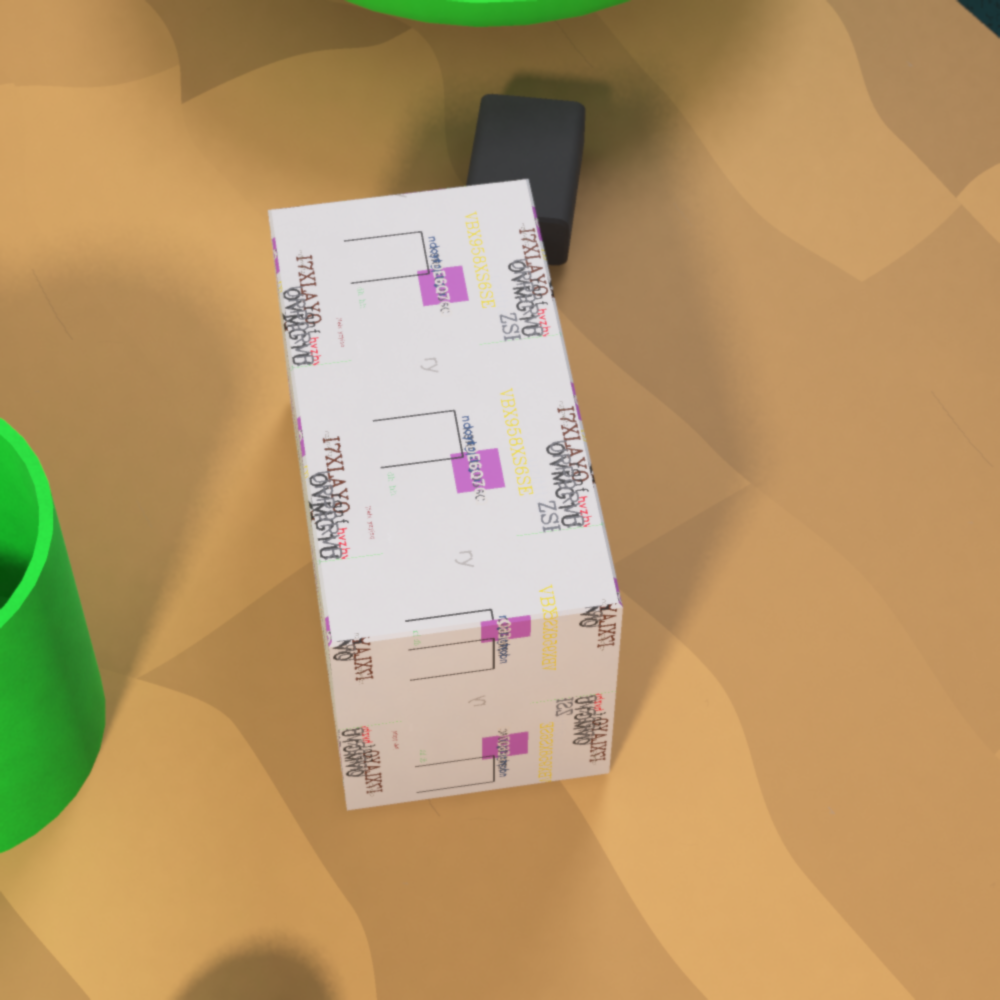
Operator: Compare the depth of the box at (446, 495) and the charger at (536, 155); which is closer to the camera? Format: JSON
Robot: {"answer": "box"}
Operator: What's the camera's distance to pixel (549, 109) (inches)? Format: JSON
Robot: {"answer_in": 26.5}
Operator: Check: pixel (21, 813) nearer than 35 inches to camera? Format: JSON
Robot: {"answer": true}
Operator: depth from camera for pixel (108, 698)
Report lengths in inches. Format: JSON
Robot: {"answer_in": 23.3}
